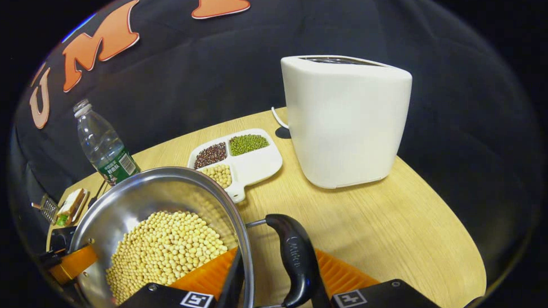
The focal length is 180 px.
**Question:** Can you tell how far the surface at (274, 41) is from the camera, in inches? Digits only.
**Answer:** 15.9

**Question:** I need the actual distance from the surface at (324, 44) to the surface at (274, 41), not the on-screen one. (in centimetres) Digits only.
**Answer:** 14.0

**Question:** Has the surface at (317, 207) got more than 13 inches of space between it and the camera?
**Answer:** Nope.

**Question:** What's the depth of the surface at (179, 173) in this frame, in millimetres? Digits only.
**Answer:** 166

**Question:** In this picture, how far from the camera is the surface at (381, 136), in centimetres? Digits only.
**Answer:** 15.1

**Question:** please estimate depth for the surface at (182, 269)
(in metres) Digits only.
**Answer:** 0.124

